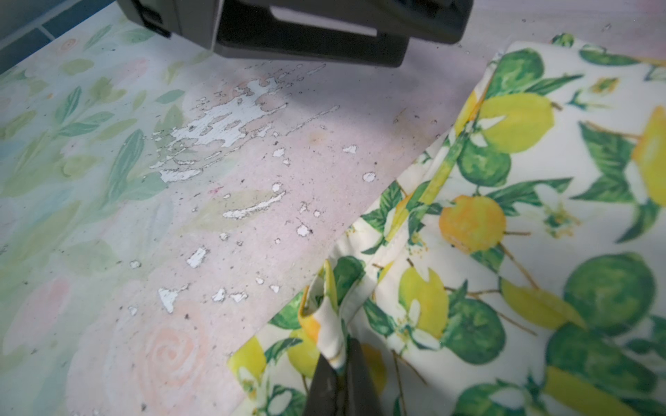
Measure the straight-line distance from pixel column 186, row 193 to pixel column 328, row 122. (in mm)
106 mm

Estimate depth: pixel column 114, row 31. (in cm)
27.8 cm

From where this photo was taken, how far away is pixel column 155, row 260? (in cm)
14.0 cm

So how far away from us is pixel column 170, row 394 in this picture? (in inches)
4.3 in

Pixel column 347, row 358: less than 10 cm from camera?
yes

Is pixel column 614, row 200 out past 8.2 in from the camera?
no

